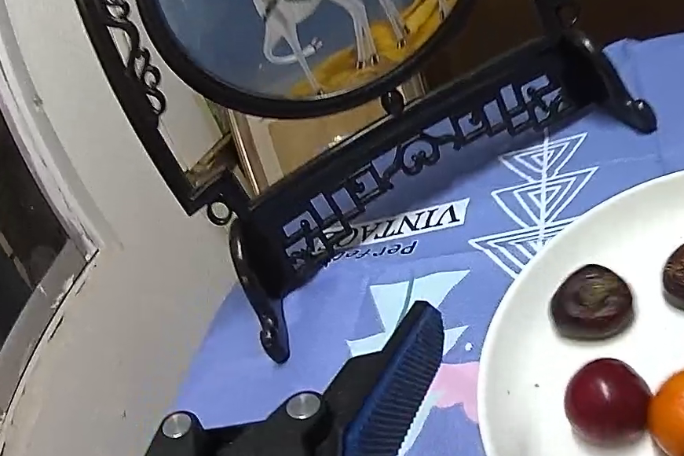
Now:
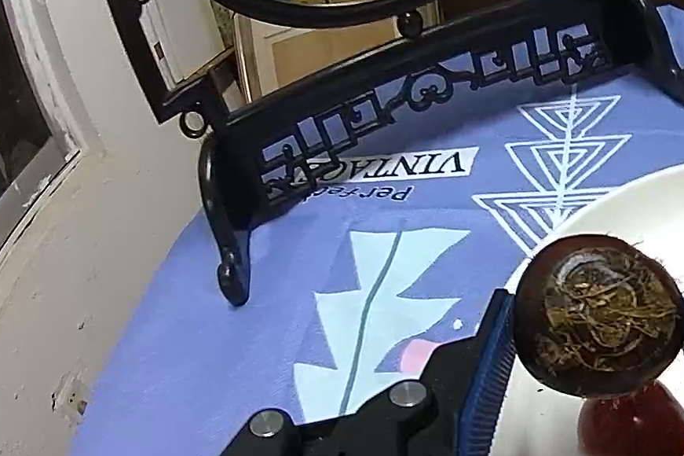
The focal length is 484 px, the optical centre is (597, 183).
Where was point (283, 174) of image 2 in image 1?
[303, 245]
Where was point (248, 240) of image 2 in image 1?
[282, 307]
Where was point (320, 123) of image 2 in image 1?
[330, 198]
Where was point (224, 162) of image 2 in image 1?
[252, 242]
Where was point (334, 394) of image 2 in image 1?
hidden
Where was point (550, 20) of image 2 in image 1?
[514, 78]
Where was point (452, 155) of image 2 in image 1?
[447, 208]
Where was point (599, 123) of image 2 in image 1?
[570, 161]
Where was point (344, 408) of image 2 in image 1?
hidden
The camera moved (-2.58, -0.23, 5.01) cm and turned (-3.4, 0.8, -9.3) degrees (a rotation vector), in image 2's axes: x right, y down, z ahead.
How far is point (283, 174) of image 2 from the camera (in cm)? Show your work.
In image 1: (303, 245)
Lens distortion: too large to triangulate
Depth ≈ 31.5 cm
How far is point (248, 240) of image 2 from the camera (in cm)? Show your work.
In image 1: (282, 307)
Lens distortion: too large to triangulate
Depth ≈ 29.6 cm
